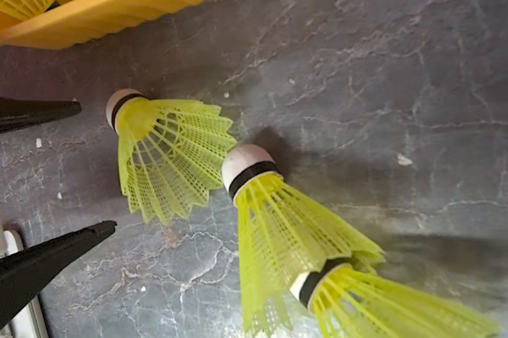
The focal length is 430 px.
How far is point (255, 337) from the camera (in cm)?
22.9
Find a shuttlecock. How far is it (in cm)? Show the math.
Pixel: (176, 140)
Edges: (118, 161), (233, 138)
Span in the image = √((233 − 118)² + (161 − 138)²) = 117 px
Physical span ≈ 6.6 cm
Distance = focal length × physical span / span in the image = 430 × 6.6 / 117 = 24.3 cm
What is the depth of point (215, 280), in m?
0.244
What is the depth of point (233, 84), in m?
0.236
